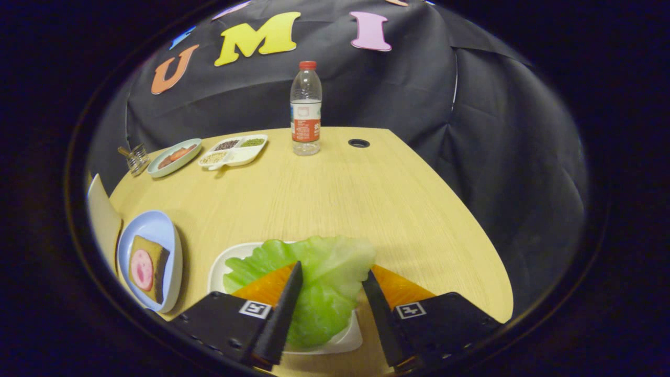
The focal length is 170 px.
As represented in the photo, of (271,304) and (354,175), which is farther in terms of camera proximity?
(354,175)

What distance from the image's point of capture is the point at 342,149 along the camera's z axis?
404 mm

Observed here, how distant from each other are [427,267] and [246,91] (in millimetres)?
789

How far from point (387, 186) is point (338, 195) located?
0.306 ft

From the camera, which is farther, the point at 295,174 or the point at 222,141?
the point at 222,141

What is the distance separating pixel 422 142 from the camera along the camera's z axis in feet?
2.397

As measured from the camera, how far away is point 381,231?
216 millimetres

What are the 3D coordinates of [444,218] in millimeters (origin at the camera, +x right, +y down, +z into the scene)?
(175, 50, 239)

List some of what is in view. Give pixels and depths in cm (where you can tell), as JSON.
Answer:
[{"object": "water bottle", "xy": [305, 110]}, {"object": "white tray", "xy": [222, 264], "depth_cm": 13.4}, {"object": "oval plate", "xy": [175, 156]}, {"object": "bread", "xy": [146, 267]}, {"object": "blue plate", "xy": [157, 225]}, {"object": "leafy greens", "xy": [314, 277], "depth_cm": 12.3}]

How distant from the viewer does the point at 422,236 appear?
0.686 feet

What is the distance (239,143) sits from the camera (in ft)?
1.239

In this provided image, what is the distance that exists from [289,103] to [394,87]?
0.444 metres

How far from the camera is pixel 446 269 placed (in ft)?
0.530

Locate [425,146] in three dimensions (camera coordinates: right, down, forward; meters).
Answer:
(0.428, -0.260, 0.740)

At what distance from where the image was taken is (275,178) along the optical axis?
29.2 cm

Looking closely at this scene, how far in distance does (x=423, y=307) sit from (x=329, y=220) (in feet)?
0.593

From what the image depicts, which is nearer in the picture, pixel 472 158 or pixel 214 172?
pixel 214 172

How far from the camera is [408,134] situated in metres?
0.714
